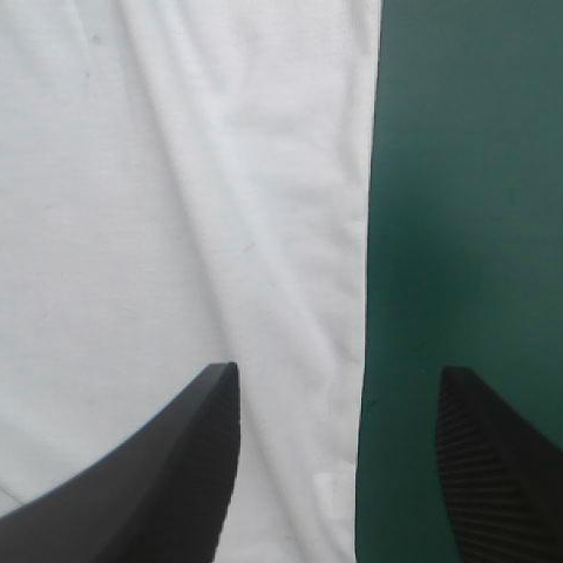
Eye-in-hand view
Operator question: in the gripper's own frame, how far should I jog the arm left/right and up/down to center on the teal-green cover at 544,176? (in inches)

3.3 in right / 0.8 in up

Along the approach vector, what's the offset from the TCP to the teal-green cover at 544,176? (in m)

0.126 m

